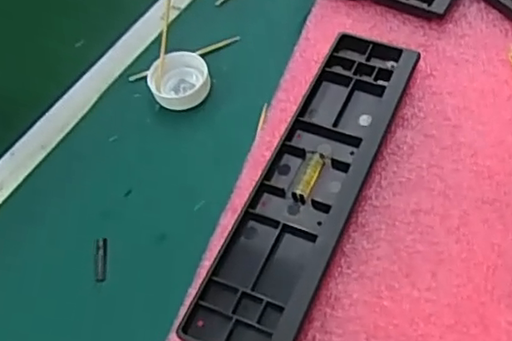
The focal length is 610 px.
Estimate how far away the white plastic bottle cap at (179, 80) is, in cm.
32.2
